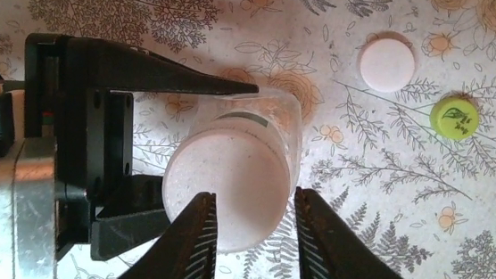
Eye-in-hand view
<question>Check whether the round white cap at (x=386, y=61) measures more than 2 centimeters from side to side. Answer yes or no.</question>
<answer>yes</answer>
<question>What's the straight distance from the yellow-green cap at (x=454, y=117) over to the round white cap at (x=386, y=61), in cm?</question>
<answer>6.3 centimeters</answer>
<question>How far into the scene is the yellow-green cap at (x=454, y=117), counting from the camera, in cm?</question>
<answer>24.6 centimeters</answer>
